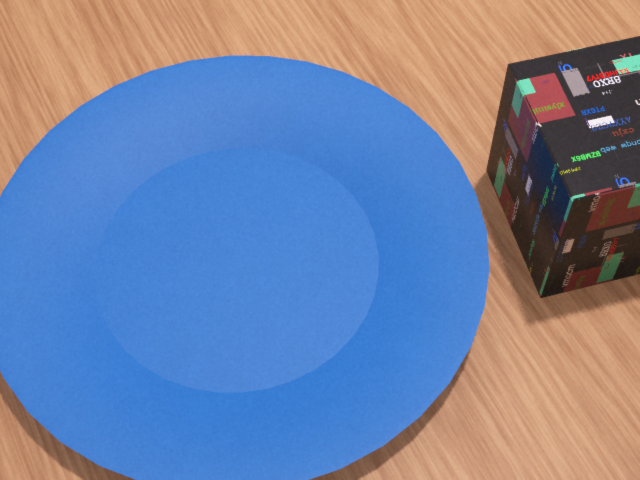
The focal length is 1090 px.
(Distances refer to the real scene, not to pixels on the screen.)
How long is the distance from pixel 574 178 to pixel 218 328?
6.19 inches

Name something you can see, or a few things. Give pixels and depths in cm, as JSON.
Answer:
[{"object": "plate", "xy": [237, 272], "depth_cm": 46.8}]

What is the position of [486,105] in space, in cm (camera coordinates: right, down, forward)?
(8.0, -6.4, 52.1)

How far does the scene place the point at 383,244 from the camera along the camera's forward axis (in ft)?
1.554

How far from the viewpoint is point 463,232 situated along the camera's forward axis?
465mm

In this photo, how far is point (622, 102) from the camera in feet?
1.394

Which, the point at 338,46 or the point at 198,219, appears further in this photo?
the point at 338,46

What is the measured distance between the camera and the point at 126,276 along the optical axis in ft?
1.535

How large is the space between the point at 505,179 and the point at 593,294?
62 mm

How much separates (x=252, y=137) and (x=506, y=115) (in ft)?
0.395

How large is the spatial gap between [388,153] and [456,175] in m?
0.033

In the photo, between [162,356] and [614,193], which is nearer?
[614,193]

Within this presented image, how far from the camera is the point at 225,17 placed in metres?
0.553

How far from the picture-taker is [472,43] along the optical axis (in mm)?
542

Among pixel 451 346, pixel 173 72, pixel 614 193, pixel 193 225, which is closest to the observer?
pixel 614 193

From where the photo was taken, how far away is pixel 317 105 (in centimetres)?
50.6

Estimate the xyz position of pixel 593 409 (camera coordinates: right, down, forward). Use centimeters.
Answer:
(11.0, 6.8, 43.7)

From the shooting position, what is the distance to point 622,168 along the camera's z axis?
1.339ft
